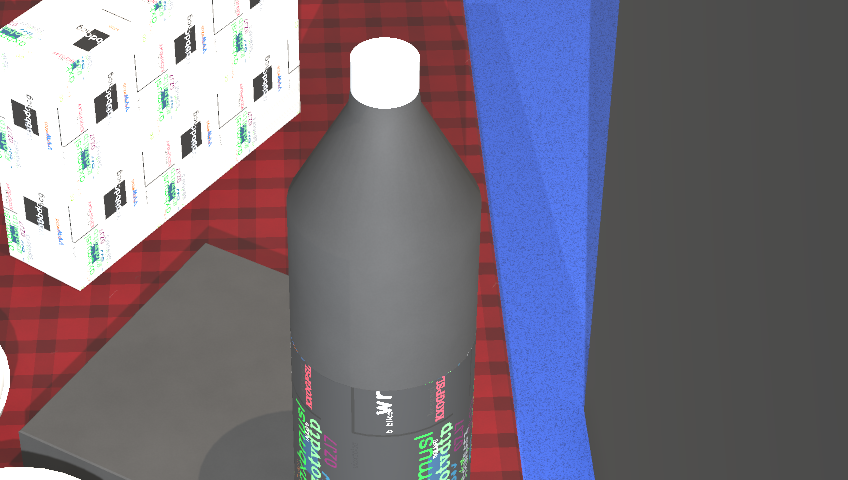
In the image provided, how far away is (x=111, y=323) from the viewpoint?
129.5cm

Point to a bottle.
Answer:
[383, 286]

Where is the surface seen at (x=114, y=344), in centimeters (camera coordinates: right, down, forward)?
(-17.0, 5.7, 123.9)

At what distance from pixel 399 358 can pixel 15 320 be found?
1.157ft

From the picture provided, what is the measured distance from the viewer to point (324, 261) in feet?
3.26

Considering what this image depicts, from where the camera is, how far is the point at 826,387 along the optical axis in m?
1.13

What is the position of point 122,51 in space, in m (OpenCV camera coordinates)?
(-0.168, -0.105, 1.257)

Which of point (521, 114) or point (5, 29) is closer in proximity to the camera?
point (5, 29)

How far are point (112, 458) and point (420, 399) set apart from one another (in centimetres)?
21.0

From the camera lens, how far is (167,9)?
1.28m

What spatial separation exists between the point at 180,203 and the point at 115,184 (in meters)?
0.07

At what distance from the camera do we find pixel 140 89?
4.219 ft

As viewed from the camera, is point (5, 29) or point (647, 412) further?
point (647, 412)

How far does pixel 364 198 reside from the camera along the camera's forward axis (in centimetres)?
97.9

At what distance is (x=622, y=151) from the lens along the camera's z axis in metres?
1.82

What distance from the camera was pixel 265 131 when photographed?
1.42m

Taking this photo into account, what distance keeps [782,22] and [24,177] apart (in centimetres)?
43.4

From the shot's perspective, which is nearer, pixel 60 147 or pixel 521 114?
pixel 60 147
